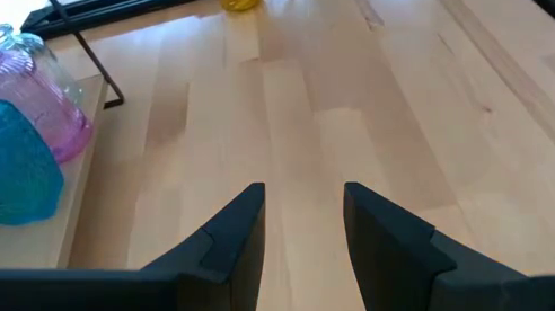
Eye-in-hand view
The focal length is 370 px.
Is the pink vase lost if only the right half of the frame is kept?
A) no
B) yes
B
Suppose the pink vase and a cup placed at the exact middle of the image trade positions. Which way does the pink vase travel, right or left?
A) right
B) left
A
